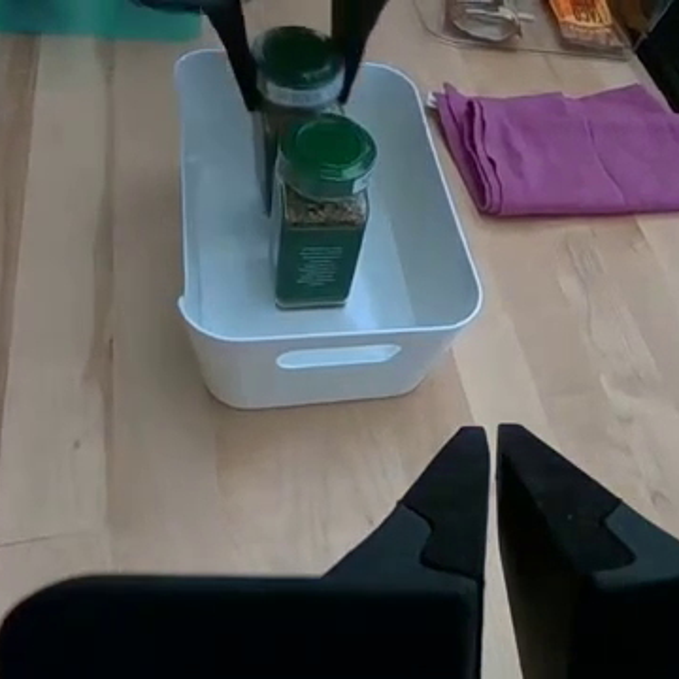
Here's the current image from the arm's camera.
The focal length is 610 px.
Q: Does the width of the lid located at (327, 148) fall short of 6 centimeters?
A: yes
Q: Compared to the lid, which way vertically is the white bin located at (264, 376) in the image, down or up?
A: down
